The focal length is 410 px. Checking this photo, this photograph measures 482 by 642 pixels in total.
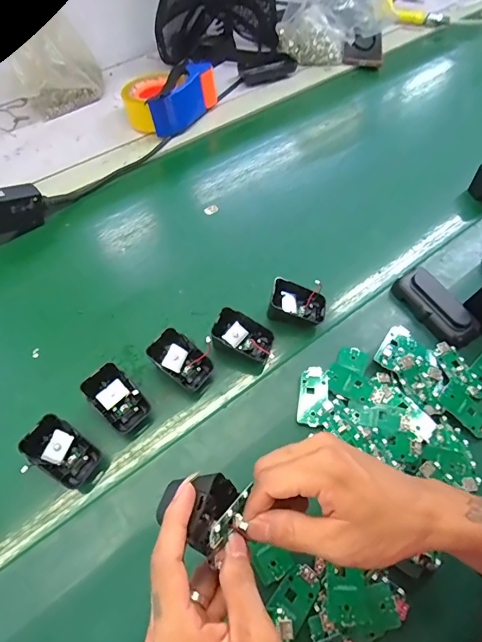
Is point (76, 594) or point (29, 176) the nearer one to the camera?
point (76, 594)

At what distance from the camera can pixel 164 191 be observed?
0.682 meters

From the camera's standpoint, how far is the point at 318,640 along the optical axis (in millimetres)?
336

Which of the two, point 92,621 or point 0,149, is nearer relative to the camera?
point 92,621

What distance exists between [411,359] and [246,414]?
0.191 metres

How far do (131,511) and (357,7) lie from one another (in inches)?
34.52

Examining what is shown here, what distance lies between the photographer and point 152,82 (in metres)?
0.695

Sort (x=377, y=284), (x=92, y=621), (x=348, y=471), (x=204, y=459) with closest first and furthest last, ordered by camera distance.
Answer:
1. (x=348, y=471)
2. (x=92, y=621)
3. (x=204, y=459)
4. (x=377, y=284)

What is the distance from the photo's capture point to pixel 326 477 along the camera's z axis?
0.821ft

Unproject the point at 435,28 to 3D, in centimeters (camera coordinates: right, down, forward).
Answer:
(43.1, -64.9, 91.9)

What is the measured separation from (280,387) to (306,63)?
0.685 m

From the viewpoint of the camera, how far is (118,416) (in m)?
0.432

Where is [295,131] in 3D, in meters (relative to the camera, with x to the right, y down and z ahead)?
(0.122, -0.428, 0.935)

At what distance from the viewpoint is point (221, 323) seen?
464 millimetres

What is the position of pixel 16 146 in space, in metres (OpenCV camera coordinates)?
(-0.364, -0.283, 0.672)

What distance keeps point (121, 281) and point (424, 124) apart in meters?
0.773

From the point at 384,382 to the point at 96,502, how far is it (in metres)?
0.314

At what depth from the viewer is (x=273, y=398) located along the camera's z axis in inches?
17.50

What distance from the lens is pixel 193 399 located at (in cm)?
46.0

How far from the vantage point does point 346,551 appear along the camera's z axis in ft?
0.808

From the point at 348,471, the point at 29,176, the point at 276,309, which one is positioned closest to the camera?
the point at 348,471

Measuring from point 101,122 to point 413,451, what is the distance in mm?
693

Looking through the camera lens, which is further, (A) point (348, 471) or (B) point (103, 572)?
(B) point (103, 572)
